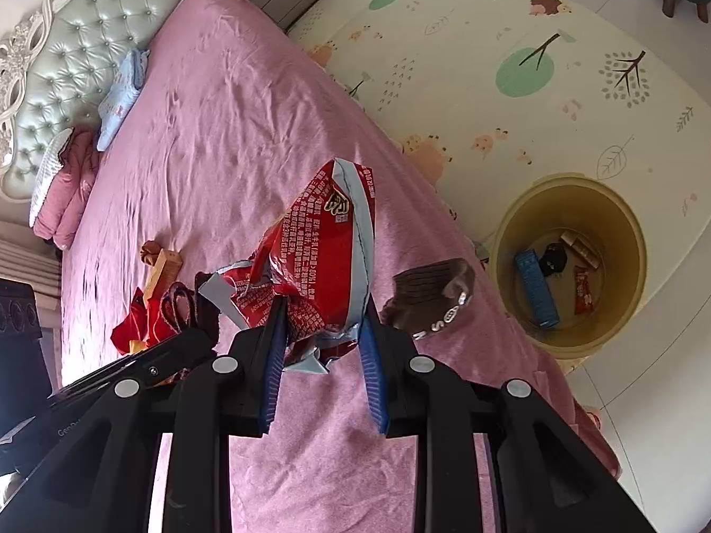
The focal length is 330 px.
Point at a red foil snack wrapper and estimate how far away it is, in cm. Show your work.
Position in the image: (314, 257)
Edge pixels: (278, 221), (364, 307)
Apparent span = √((364 − 278)² + (307 − 221)²) = 122 px
True span ≈ 4.1 cm
Depth = focal length × true span / apparent span = 330 × 4.1 / 122 = 11.1 cm
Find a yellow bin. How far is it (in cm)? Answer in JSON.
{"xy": [559, 204], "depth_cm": 49.3}
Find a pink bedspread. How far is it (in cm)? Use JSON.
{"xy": [235, 118], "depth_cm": 57.1}
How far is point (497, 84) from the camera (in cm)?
79.0
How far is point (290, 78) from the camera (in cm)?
53.3
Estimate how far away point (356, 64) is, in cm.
115.7
